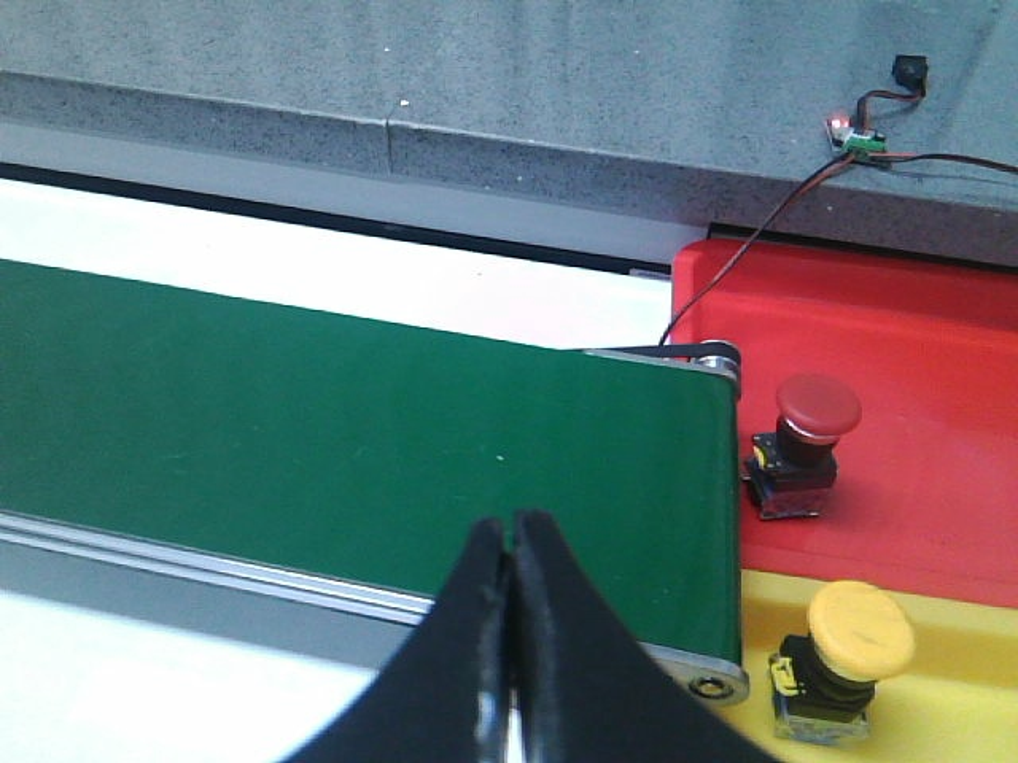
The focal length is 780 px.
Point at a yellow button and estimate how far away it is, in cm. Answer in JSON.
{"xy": [861, 631], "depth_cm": 28.8}
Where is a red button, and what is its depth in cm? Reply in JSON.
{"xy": [821, 406], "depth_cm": 37.0}
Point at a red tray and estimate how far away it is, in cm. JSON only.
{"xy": [920, 334], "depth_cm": 52.4}
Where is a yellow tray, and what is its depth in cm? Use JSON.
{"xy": [948, 711], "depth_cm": 34.5}
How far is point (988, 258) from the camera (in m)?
0.489
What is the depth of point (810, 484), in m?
0.397
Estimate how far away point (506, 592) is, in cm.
9.0
